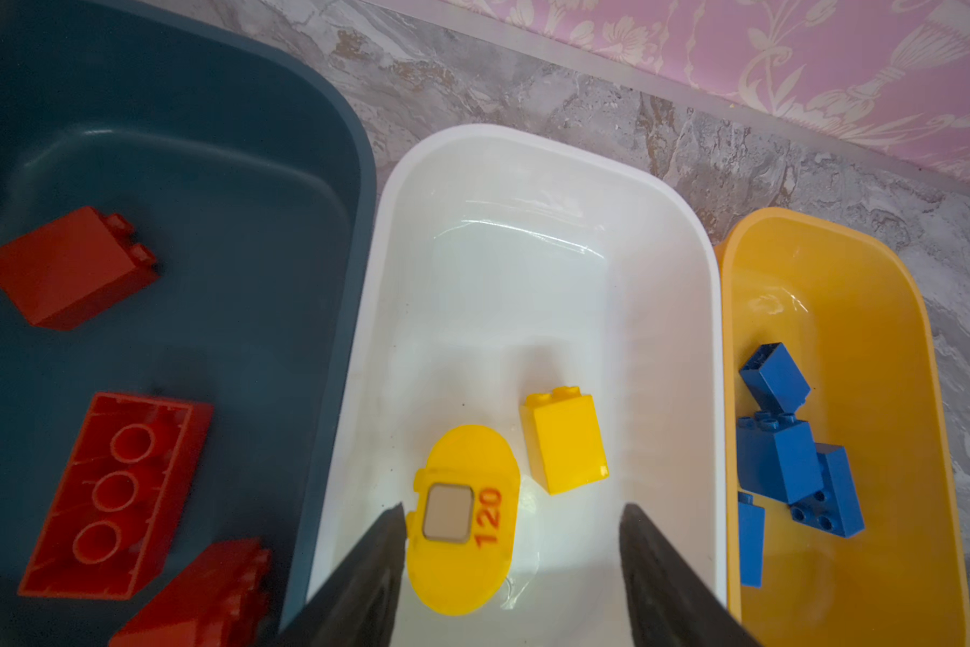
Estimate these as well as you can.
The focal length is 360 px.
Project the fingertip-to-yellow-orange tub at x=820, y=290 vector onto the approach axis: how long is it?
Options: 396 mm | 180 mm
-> 180 mm
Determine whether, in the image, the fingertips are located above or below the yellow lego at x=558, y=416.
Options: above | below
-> below
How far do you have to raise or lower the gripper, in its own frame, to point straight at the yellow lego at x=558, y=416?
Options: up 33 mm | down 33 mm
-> down 33 mm
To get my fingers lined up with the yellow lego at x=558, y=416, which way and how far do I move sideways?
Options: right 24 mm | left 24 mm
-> right 24 mm
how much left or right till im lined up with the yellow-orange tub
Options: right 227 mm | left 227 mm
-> right 227 mm
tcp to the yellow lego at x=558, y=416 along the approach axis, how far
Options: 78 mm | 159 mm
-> 78 mm
